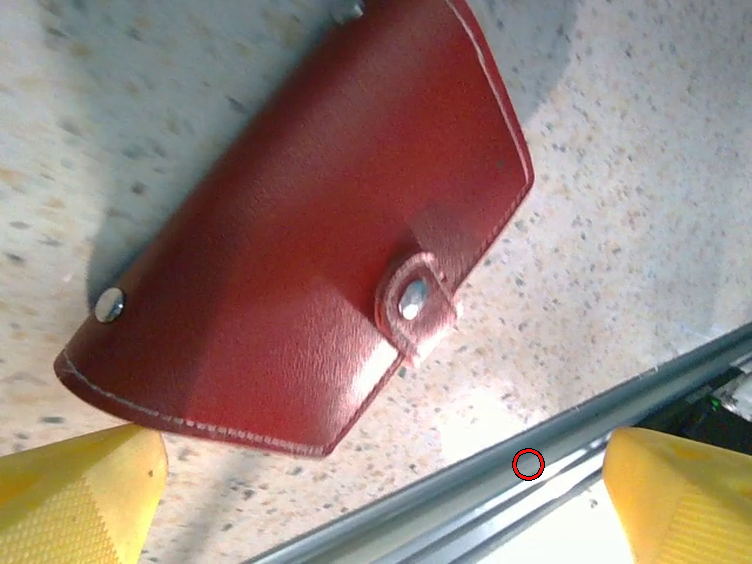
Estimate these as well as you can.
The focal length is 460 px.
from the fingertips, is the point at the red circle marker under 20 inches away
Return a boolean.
true
